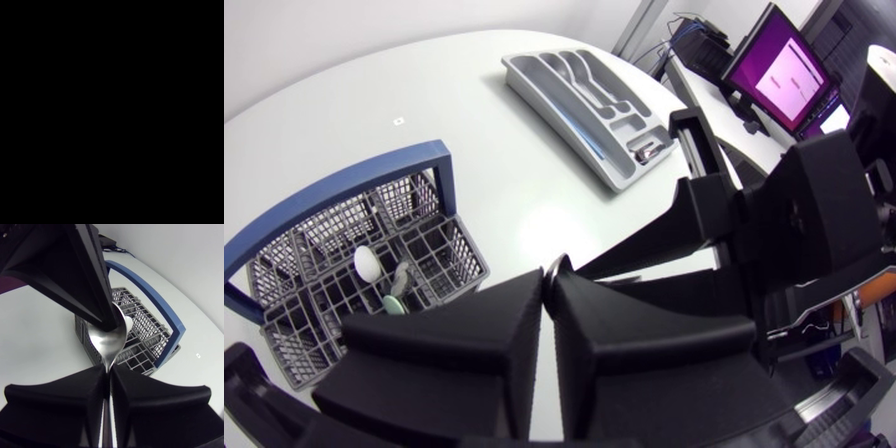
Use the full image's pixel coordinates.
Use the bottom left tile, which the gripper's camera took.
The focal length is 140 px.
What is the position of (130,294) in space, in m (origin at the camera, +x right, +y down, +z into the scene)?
(0.047, -0.107, 0.347)

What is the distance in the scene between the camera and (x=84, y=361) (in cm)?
34.8

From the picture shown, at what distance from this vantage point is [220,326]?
54.4cm

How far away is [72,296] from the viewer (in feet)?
0.238

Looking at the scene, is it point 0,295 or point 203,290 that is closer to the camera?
point 0,295

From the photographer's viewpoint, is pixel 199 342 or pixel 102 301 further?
pixel 199 342

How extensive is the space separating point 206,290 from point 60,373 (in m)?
0.692

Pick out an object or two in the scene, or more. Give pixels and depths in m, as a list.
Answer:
- metal spoon [107, 341]: 0.099 m

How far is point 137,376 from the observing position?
6.9cm

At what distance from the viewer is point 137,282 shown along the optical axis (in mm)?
206

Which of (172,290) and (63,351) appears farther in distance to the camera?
(172,290)

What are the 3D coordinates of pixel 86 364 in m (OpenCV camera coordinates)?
(-0.064, 0.071, 0.344)

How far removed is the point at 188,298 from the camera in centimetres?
64.6

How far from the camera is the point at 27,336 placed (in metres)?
0.355

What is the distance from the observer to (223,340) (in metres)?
0.496

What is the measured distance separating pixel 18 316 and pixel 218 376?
28.10 inches

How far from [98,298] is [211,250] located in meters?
0.672
